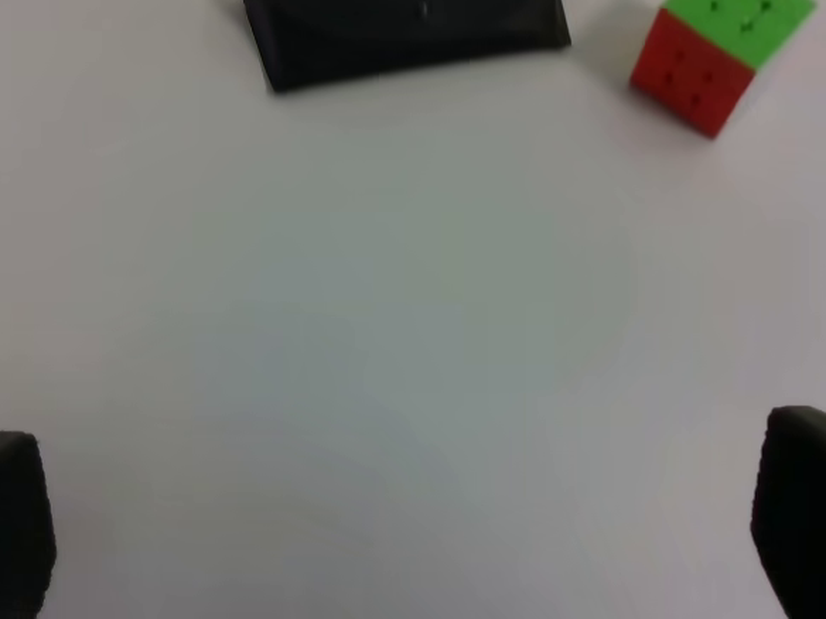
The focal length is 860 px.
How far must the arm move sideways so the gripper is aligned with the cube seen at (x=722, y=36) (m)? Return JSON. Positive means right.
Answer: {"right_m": 0.143}
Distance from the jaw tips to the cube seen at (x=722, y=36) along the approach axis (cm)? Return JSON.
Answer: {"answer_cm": 27.3}
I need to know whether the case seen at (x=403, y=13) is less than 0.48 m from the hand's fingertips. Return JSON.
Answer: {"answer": true}
